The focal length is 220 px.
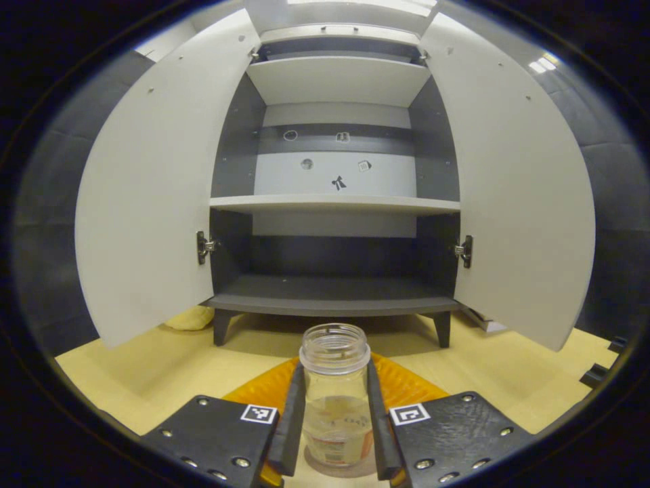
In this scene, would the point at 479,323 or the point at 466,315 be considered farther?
the point at 466,315

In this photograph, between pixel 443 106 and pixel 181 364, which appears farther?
pixel 443 106

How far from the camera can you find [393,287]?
0.491 meters

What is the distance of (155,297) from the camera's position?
0.211 m

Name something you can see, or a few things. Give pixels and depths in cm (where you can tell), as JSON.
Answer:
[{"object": "pale wooden bench", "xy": [140, 366]}, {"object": "cabinet", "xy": [336, 297], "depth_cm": 42.4}, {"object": "bottle", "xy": [336, 396], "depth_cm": 9.2}]

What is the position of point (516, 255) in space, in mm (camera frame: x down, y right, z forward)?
(16, 260, 209)

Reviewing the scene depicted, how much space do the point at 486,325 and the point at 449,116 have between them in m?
0.602

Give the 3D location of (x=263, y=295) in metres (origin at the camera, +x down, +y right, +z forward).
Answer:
(0.120, -0.127, 0.421)

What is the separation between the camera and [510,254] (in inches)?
8.73

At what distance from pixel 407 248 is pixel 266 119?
67.8cm

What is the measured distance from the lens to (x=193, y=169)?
0.287 meters

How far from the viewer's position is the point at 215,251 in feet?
1.259

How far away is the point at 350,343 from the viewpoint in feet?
0.369

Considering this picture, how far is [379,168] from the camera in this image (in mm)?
628

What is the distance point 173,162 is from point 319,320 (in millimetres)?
533

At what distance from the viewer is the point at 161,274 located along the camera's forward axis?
23.0cm

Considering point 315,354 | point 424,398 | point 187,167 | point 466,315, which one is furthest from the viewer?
point 466,315

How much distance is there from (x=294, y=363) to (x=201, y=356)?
0.375 m
